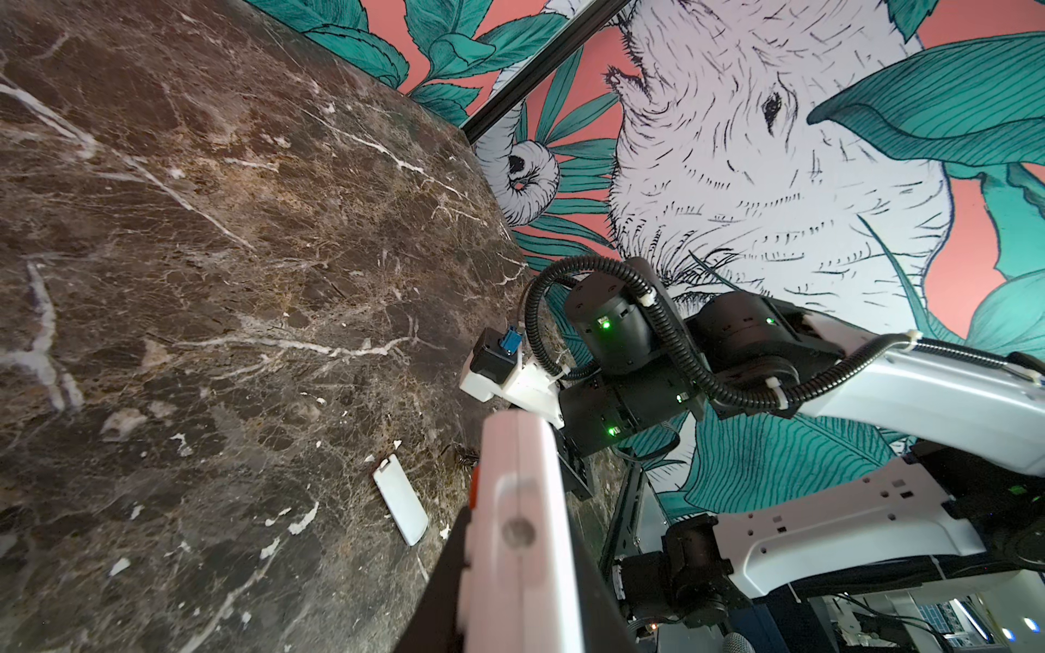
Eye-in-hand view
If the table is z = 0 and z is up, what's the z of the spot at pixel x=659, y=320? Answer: 8.6 in
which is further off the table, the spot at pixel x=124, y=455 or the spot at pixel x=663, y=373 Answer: the spot at pixel x=663, y=373
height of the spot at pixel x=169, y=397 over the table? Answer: 0.0 in
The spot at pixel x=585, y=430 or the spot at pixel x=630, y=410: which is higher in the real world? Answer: the spot at pixel x=630, y=410
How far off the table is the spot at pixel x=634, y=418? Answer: 6.5 in
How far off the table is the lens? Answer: 9.7 in
